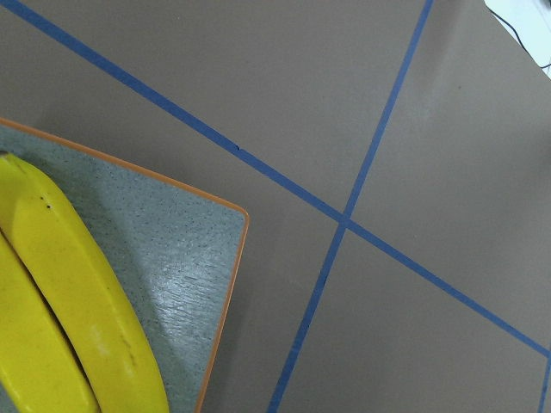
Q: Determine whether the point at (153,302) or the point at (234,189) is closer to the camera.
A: The point at (153,302).
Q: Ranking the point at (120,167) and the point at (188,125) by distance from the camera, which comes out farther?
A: The point at (188,125).
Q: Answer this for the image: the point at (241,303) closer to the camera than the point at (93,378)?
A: No.
